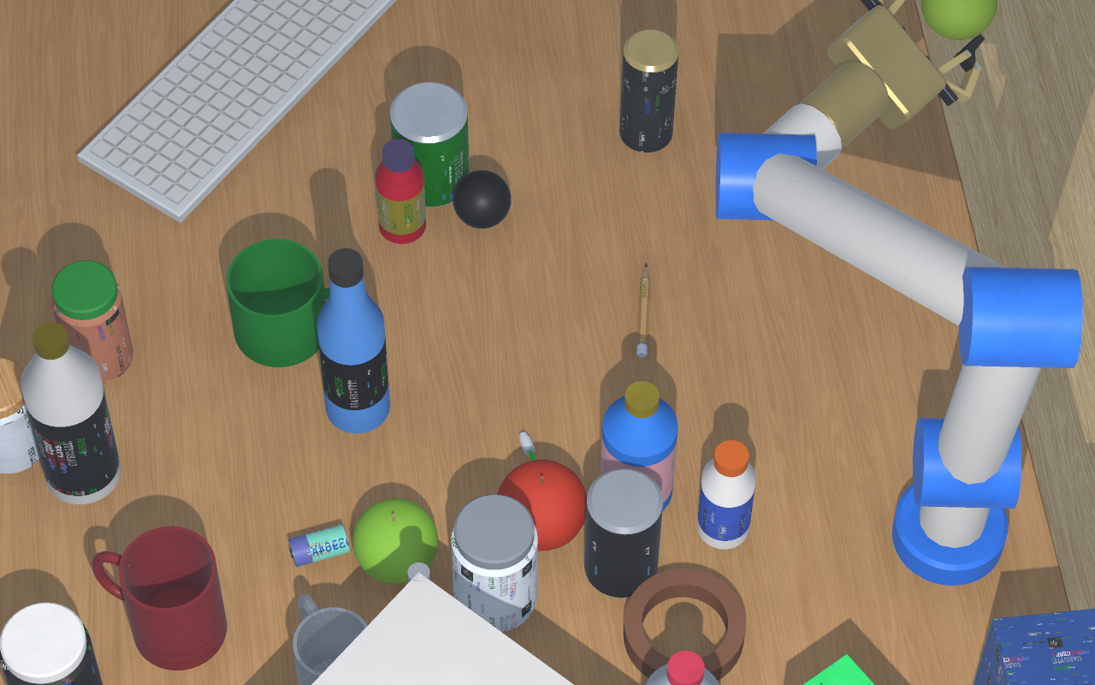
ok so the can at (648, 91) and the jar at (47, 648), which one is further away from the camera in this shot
Of the pair the can at (648, 91) and the jar at (47, 648), the one farther out is the can.

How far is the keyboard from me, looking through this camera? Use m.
From the viewpoint of this photo, the keyboard is 2.83 meters away.

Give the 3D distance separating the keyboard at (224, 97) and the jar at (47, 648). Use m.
The distance from the keyboard at (224, 97) to the jar at (47, 648) is 0.69 meters.

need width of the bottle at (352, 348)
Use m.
The breadth of the bottle at (352, 348) is about 0.06 meters.

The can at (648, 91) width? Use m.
The can at (648, 91) has a width of 0.05 meters.

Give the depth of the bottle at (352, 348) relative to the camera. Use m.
Measured from the camera, the bottle at (352, 348) is 2.51 meters away.

